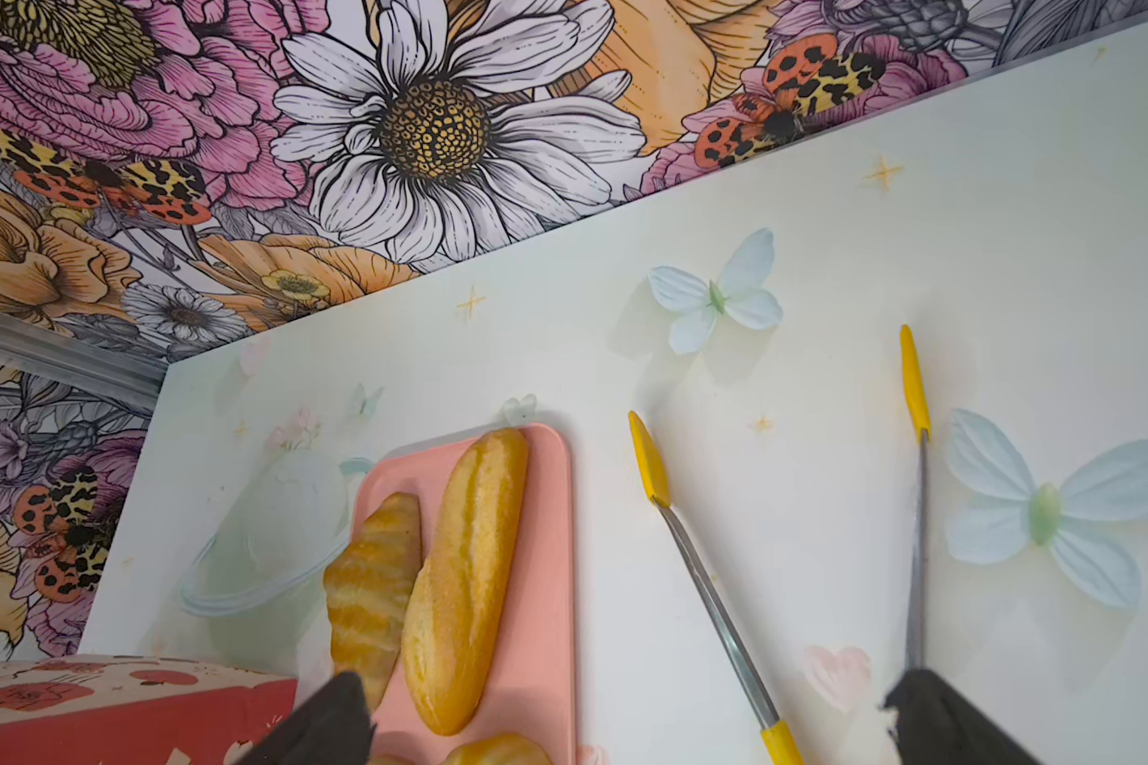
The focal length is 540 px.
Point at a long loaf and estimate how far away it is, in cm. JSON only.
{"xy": [460, 585], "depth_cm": 37.5}
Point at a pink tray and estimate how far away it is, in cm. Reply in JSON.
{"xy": [529, 690], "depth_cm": 37.5}
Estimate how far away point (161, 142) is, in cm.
43.4
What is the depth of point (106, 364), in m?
0.727
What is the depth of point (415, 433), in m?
0.513
